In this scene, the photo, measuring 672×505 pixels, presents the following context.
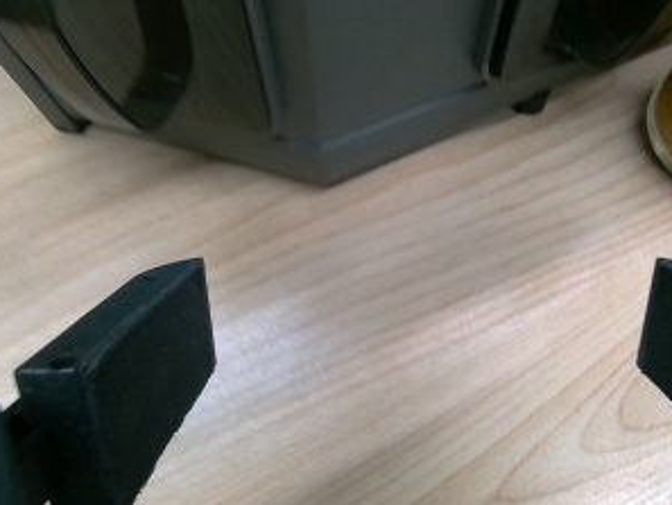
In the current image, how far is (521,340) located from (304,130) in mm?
100

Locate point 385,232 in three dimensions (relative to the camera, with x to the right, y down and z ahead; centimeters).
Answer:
(1.9, -0.8, 18.3)

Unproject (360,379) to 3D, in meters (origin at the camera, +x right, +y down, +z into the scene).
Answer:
(0.008, 0.041, 0.158)

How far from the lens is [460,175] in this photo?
0.193 meters

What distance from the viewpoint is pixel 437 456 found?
0.476 feet

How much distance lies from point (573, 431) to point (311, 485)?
0.268ft

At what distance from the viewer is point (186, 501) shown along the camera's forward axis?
0.144m

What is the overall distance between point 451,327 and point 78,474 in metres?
0.124

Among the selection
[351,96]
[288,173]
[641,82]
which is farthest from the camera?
[641,82]

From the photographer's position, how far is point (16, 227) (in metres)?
0.192

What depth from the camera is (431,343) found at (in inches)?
6.37

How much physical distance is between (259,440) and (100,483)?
92 mm

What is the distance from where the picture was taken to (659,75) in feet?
0.704

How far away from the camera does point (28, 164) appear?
0.206 m

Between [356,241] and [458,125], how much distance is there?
6.3cm

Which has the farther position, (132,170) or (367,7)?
(132,170)

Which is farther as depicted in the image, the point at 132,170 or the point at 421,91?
the point at 132,170

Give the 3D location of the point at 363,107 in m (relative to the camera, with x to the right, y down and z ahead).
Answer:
(0.009, -0.047, 0.158)

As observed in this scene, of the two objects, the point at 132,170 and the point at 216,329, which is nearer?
the point at 216,329

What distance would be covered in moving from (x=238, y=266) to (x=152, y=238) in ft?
0.115

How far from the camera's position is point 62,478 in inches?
2.47

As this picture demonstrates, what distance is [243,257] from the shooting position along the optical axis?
181mm

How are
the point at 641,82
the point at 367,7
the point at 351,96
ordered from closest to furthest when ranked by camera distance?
1. the point at 367,7
2. the point at 351,96
3. the point at 641,82
